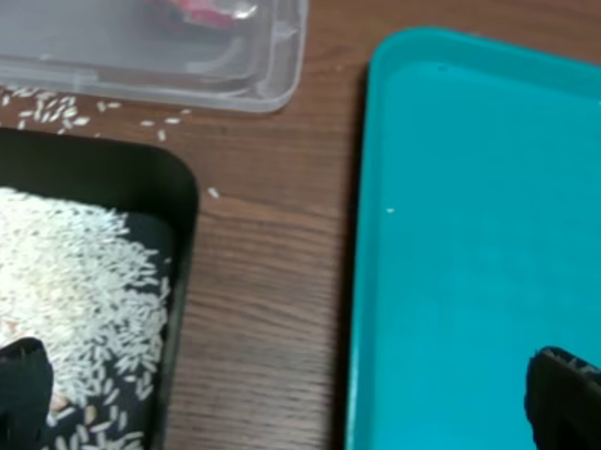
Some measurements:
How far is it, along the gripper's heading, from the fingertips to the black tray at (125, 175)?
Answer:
Looks like 0.120 meters.
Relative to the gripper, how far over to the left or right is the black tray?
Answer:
For the black tray: 0.070 meters to the left.
